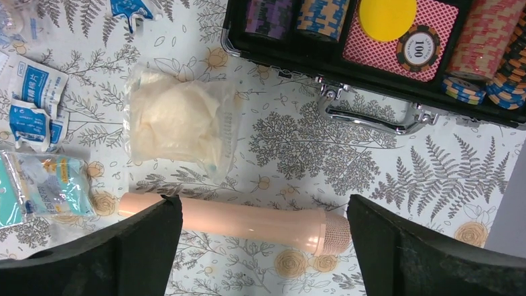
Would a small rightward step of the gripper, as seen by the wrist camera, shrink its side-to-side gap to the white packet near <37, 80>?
No
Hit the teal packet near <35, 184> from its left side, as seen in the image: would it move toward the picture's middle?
Yes
